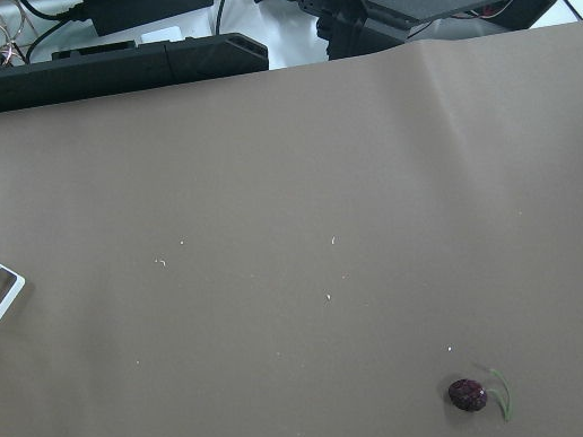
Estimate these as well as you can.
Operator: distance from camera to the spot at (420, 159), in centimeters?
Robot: 54.6
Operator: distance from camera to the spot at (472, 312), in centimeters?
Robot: 50.0
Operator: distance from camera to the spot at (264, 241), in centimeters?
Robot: 50.9
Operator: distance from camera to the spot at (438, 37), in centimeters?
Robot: 70.5
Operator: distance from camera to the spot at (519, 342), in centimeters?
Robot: 49.3
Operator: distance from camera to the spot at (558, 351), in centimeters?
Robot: 49.3
